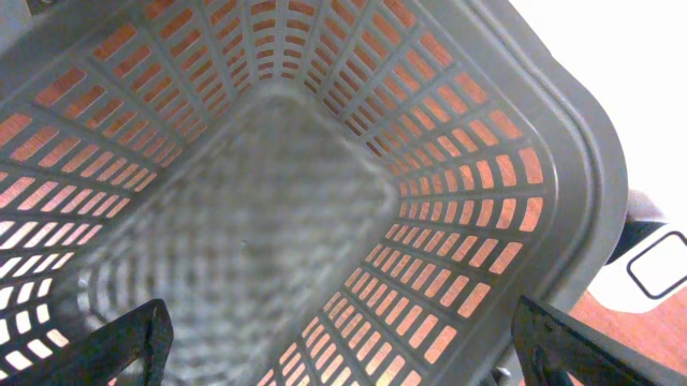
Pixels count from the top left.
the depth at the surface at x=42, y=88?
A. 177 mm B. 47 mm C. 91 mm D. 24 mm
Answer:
A.
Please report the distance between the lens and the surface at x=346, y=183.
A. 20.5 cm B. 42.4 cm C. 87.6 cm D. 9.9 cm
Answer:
B.
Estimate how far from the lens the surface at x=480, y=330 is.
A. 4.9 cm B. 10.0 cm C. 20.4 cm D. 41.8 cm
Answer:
C.
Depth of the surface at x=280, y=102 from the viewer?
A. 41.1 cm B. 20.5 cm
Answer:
A.
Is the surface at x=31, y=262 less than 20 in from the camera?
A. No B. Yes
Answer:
B.
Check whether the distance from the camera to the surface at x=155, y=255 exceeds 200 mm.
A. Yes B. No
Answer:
A.
